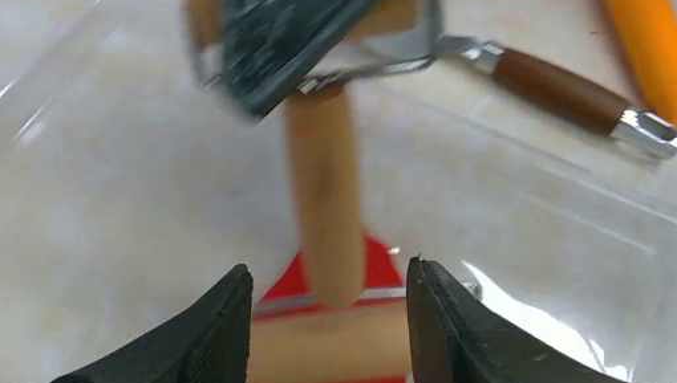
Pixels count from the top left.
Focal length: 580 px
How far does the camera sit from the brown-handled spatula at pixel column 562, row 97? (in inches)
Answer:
13.1
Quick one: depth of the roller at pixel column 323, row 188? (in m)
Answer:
0.180
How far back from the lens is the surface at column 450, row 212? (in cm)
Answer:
31.0
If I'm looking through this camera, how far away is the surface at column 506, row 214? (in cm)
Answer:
31.1
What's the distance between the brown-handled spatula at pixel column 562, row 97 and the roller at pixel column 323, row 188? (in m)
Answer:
0.211
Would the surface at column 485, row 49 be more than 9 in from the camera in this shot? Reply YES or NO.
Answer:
YES
